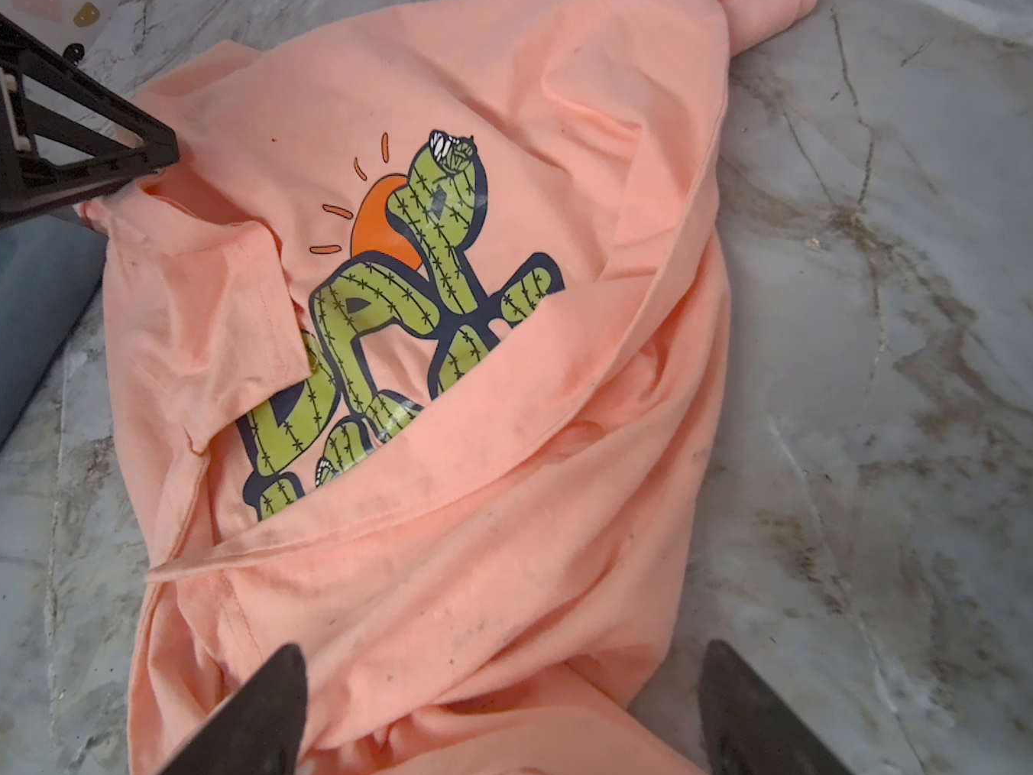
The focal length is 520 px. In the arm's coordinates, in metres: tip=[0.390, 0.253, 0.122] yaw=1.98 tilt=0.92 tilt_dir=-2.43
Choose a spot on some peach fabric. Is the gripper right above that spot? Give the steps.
Peach fabric: pixel (471, 585)
Where the gripper would land: (587, 641)
Gap right in the image: about -0.034 m
Gap up in the image: about 0.016 m
Image right, in the arm's axes = (cos(yaw), sin(yaw)) = (cos(1.98), sin(1.98)) = (-0.398, 0.917)
Image up, in the arm's axes = (-sin(yaw), cos(yaw)) = (-0.917, -0.398)
Move = gap right * image right + gap up * image up = -0.034 * (-0.398, 0.917) + 0.016 * (-0.917, -0.398) = (-0.001, -0.038) m
New position = tip + move = (0.390, 0.253) + (-0.001, -0.038) = (0.389, 0.215) m
Distance to move = sqrt((-0.001)^2 + (-0.038)^2) = 0.038 m
Lined up (within 0.02 m)? 0.038 >= 0.02, so no
